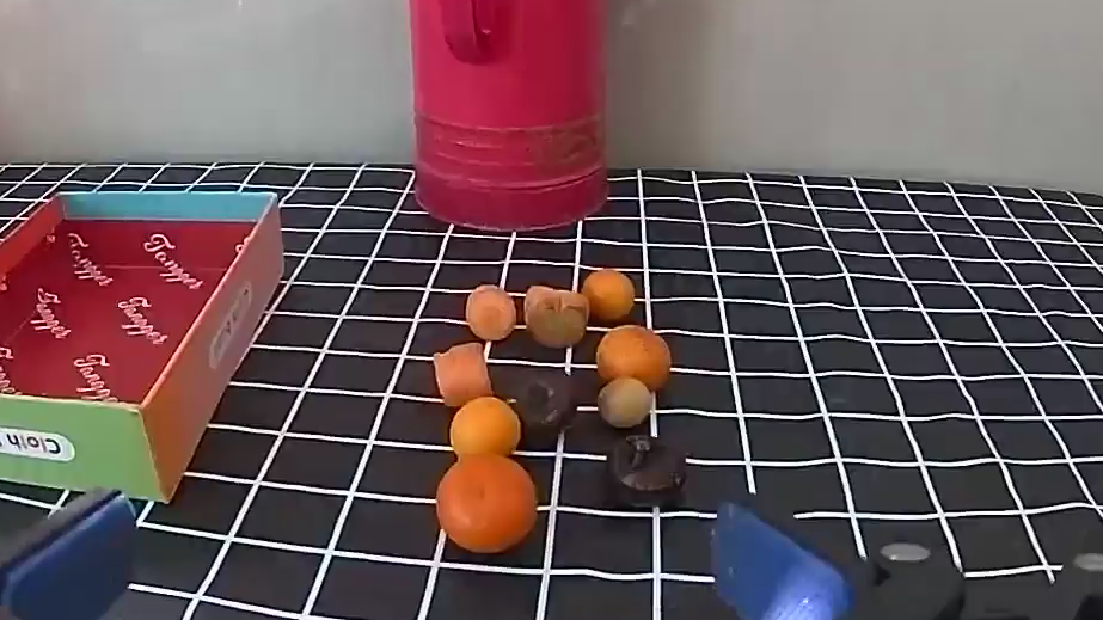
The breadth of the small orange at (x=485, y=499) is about 4.1 centimeters.
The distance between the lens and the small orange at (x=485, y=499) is 35.4 centimeters.
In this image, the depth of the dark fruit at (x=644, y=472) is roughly 38.3 centimeters.
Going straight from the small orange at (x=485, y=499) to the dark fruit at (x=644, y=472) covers 7.9 centimeters.
